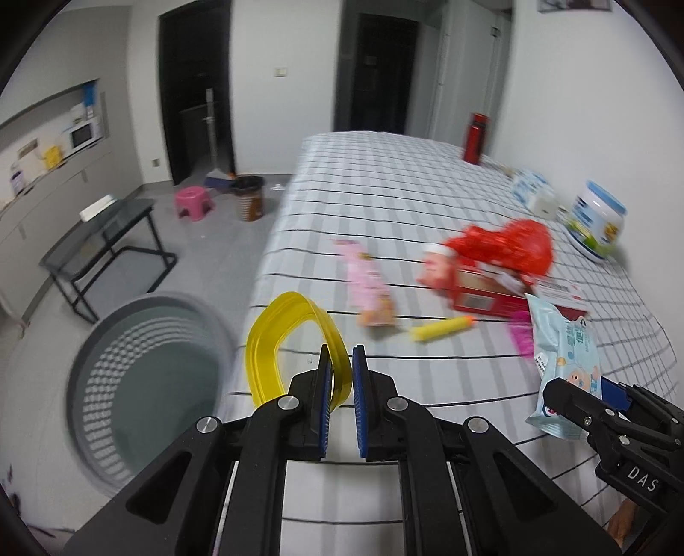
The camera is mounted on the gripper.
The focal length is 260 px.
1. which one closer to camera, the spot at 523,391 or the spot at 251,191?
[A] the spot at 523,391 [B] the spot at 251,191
A
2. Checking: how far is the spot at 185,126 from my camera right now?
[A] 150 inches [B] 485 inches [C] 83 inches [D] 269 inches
C
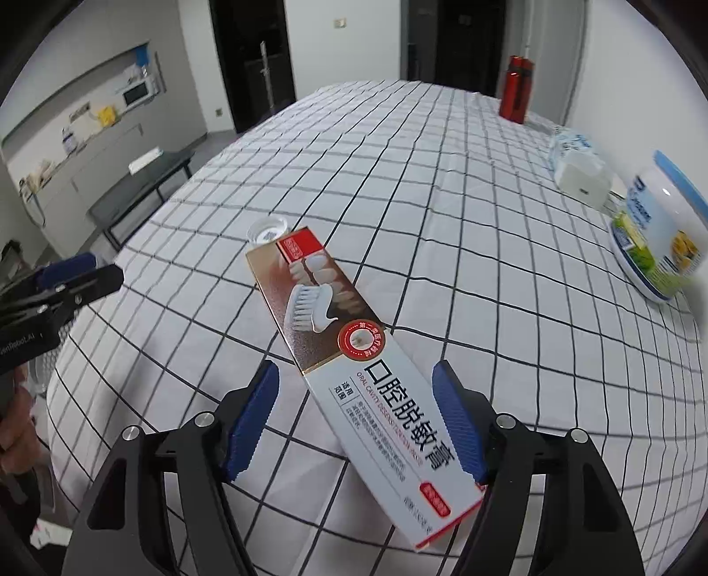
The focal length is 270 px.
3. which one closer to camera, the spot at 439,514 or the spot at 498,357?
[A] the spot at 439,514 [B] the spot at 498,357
A
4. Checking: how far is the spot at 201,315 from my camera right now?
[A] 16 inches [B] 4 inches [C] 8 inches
C
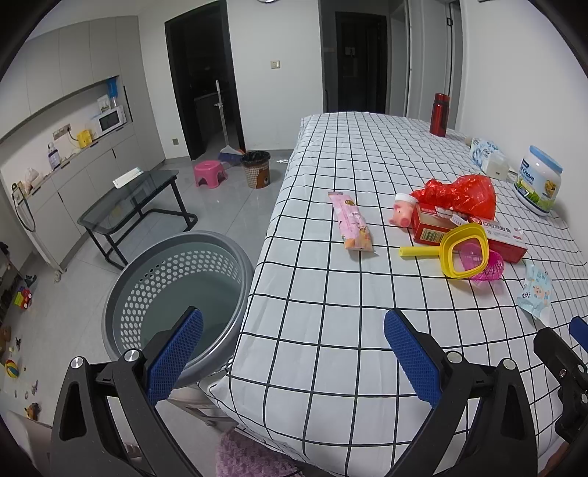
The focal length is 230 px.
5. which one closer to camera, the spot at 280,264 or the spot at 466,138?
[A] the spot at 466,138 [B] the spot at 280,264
B
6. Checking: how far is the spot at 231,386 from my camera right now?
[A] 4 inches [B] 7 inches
B
